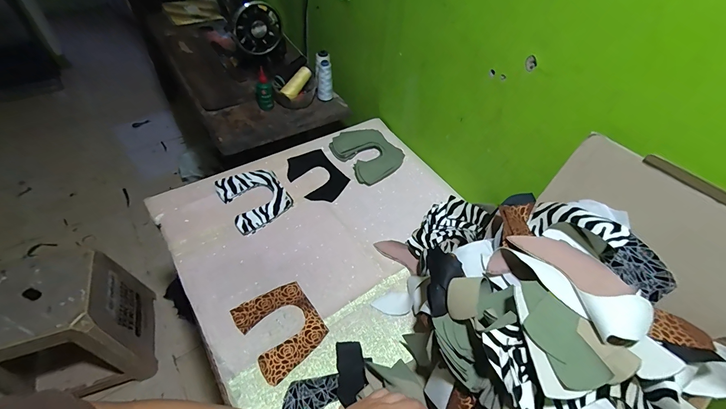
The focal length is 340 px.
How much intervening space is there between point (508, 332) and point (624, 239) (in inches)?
8.95

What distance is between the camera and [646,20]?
0.40m

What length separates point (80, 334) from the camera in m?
0.90

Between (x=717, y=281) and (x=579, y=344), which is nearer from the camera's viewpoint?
(x=579, y=344)

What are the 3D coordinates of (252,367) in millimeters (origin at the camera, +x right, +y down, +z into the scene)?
(-175, 259, 544)

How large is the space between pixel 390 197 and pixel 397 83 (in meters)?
0.29

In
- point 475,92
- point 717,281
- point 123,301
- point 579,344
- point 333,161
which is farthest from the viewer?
point 123,301

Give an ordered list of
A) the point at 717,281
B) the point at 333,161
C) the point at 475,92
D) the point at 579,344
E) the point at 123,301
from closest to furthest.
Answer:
1. the point at 579,344
2. the point at 717,281
3. the point at 475,92
4. the point at 333,161
5. the point at 123,301

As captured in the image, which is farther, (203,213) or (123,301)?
(123,301)

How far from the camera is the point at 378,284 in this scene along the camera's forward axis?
65.2 cm

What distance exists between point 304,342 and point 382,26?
71.4 centimetres

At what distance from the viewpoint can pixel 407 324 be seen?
60.4 centimetres

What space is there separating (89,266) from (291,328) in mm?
775

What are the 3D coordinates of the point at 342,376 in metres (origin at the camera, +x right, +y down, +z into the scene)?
(-0.032, 0.270, 0.539)

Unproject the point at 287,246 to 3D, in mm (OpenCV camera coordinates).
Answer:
(-155, 86, 701)

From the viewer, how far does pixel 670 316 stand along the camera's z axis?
442 millimetres

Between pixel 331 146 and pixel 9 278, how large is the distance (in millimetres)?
947

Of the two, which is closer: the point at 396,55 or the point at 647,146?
the point at 647,146

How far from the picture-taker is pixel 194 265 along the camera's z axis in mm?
658

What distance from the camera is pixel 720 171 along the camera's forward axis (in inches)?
16.46

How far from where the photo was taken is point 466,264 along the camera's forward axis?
20.02 inches

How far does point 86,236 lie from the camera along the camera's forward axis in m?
1.45

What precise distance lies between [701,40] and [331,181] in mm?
637
